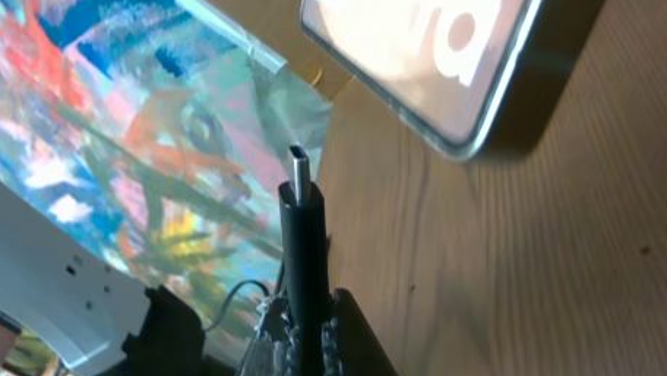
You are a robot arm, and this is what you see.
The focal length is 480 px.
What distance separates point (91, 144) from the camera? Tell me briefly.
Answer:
41.9 inches.
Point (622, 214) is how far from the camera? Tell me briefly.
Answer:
I'd say 10.9 inches.
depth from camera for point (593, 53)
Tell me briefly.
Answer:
Point (593, 53) sits about 14.4 inches away.
